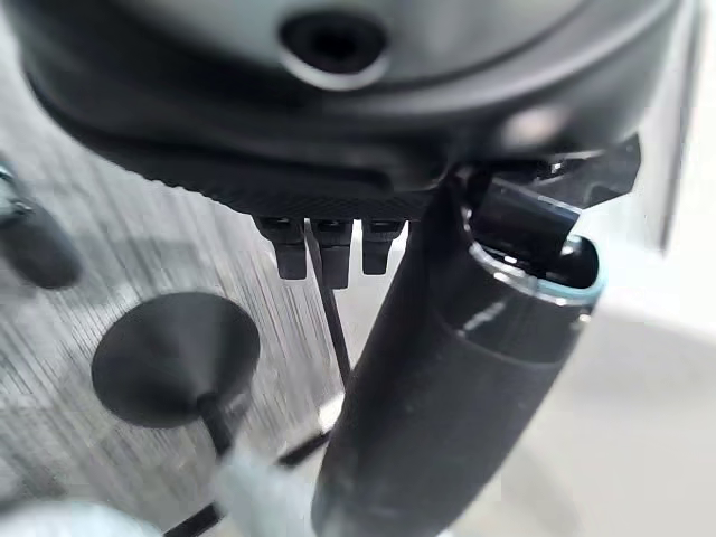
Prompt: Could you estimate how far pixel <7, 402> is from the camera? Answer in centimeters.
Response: 49.4 centimeters

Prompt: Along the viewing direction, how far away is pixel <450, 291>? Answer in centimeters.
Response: 6.4 centimeters

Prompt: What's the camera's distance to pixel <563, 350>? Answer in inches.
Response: 2.4 inches

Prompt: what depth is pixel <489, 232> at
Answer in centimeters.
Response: 6.2 centimeters

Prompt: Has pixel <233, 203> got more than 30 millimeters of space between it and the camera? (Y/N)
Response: Y

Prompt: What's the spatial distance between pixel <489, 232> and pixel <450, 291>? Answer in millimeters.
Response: 13 millimeters

